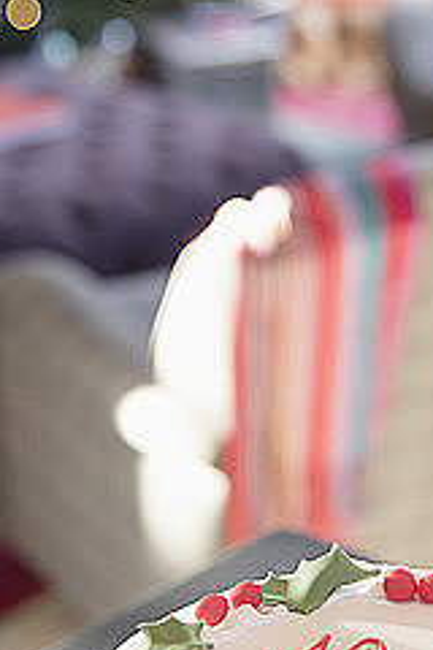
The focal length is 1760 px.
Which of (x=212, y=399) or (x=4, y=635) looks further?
(x=4, y=635)

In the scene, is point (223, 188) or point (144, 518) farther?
point (223, 188)

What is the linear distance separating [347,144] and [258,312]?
10.2ft

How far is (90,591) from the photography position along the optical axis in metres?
2.38

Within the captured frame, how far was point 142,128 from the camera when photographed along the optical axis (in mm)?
3636

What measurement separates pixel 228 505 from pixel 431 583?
4.03ft

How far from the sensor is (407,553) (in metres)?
2.11

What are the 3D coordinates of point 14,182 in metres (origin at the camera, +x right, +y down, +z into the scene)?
(-0.38, -0.27, 3.31)

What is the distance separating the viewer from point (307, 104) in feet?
17.7

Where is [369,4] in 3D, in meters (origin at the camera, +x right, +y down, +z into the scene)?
(0.48, -1.00, 5.47)

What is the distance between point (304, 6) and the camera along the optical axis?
5.54 meters

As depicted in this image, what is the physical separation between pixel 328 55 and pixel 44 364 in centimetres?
339

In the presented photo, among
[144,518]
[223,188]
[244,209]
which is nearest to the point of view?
[244,209]

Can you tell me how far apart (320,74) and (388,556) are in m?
3.58

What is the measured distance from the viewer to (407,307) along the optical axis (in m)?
1.89

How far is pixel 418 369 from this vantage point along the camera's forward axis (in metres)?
1.96

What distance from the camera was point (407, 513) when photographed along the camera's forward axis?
2.10 meters

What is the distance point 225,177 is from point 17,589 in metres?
1.10

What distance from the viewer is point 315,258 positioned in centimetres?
181

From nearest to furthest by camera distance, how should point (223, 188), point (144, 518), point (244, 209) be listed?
point (244, 209), point (144, 518), point (223, 188)

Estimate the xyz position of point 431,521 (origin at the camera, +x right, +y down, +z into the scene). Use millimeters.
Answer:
(261, 238, 2131)

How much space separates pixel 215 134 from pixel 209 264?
1.79m

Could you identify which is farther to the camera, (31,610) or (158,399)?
(31,610)
